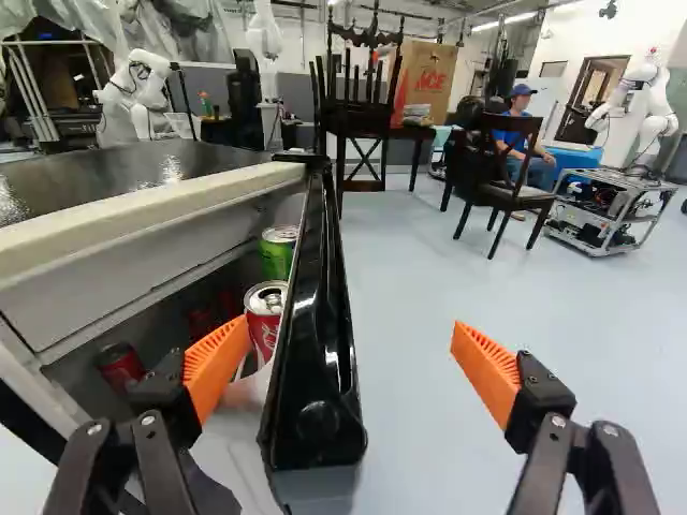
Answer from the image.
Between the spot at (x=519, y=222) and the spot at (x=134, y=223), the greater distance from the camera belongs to the spot at (x=519, y=222).
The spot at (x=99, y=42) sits 3.04 m from the camera.
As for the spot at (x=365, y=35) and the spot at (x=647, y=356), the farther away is the spot at (x=365, y=35).
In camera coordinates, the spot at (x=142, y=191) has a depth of 0.27 m.
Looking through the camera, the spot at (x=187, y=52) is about 2.99 m away.
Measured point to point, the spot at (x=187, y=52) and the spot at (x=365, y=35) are 2.60 m apart.
